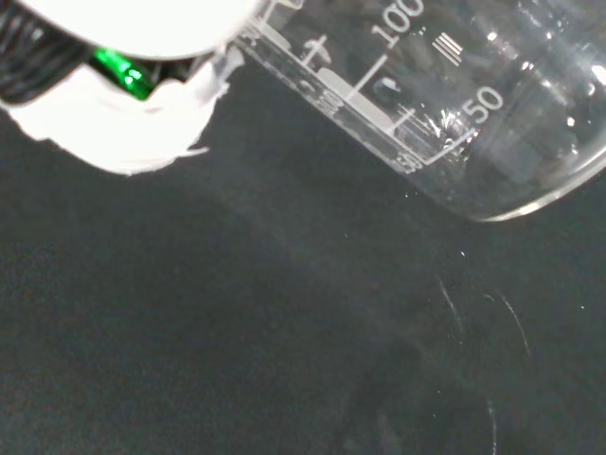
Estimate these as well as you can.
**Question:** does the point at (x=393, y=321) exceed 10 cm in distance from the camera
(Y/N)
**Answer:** Y

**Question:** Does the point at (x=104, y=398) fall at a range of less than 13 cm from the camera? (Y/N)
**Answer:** N

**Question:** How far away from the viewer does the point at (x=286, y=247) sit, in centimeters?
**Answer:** about 24.6 cm

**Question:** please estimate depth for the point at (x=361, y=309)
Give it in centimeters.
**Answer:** about 25.5 cm

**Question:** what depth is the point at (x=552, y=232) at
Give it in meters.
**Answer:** about 0.300 m

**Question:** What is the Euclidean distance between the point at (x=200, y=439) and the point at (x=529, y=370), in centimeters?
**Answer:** about 16.2 cm

